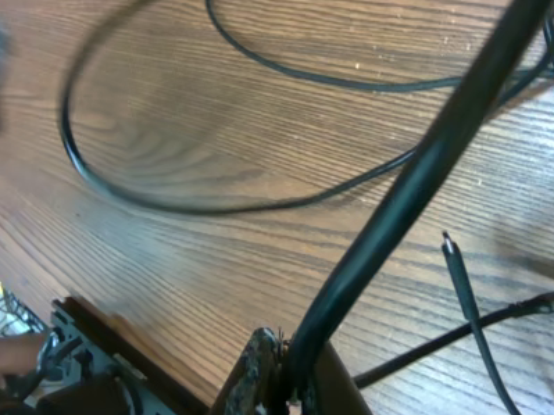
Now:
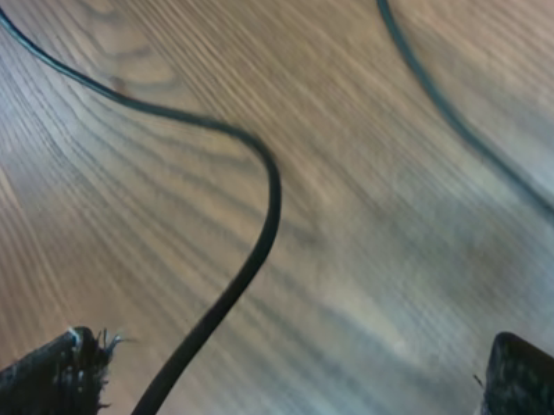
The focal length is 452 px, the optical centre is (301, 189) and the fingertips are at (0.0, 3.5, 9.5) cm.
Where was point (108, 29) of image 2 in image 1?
[119, 134]
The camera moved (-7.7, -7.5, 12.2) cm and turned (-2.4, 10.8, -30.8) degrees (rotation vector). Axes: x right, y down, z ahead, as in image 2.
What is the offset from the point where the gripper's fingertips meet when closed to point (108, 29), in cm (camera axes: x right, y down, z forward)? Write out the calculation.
Same point in image 1: (119, 134)
Lens distortion: small
Without the rotation = (119, 134) rotated by (2.4, -10.8, 30.8) degrees = (80, -9)
Disparity in y = -9 - 29 = -38 px
Pixels from centre = -9 - 189 = -198 px
Depth = (focal length * move down - pixels from centre * move ahead) / disparity = (452 * (-7.5) - (-198) * 12.2) / (-38) = (-3390 - (-2415.6)) / (-38) = -974.4 / (-38) = 25.6 cm
Right of the camera = (x - centre x) * depth / focal length = (108 - 301) * 25.6 / 452 = -10.9 cm
Down from the camera = (y - centre y) * depth / focal length = (29 - 189) * 25.6 / 452 = -9.1 cm
From the fingertips = (right, down, depth) - fingertips = (-10.9, -9.1, 25.6) - (0.0, 3.5, 9.5) = (-10.9, -12.6, 16.1) cm
Between the fingers? no
